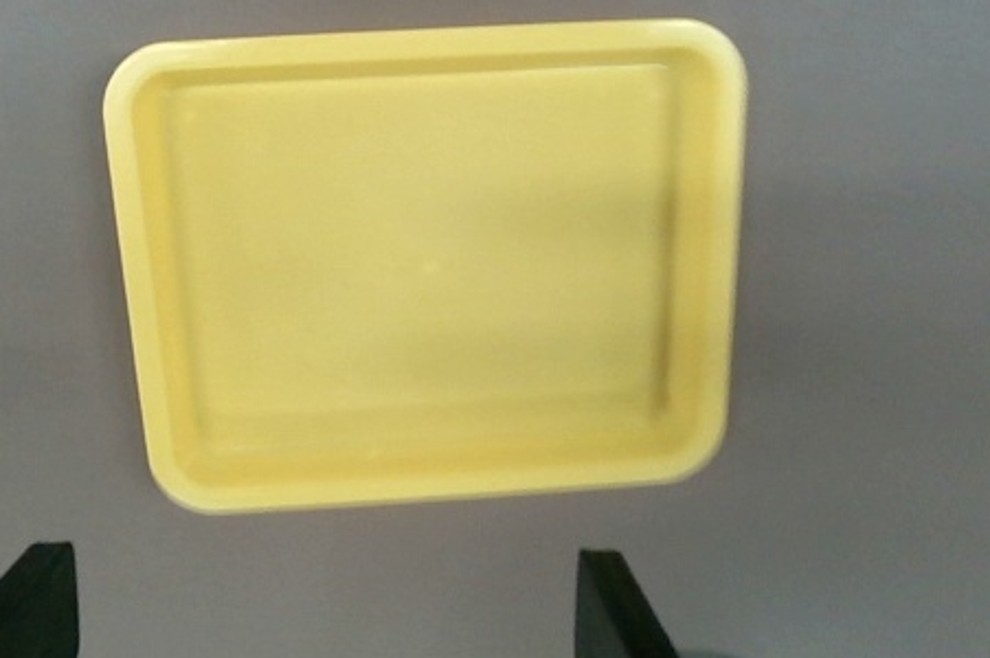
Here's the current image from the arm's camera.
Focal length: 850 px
Projected onto the approach axis, the distance from the fingertips to the yellow tray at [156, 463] comes to 12in.
Lining my fingers up with the yellow tray takes a sideways move of 5in to the left.
